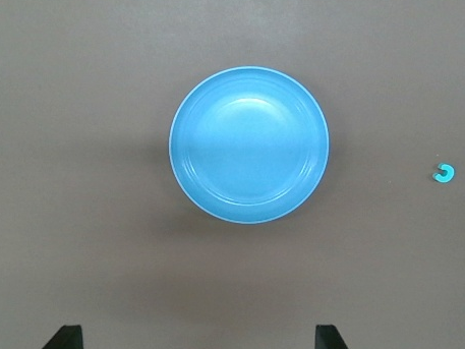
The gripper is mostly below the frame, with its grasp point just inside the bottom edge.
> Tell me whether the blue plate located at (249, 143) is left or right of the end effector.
Right.
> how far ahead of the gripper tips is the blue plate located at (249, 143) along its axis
13.8 inches.
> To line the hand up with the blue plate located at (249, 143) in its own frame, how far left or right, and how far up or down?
Right by 1.6 inches and up by 3.3 inches.
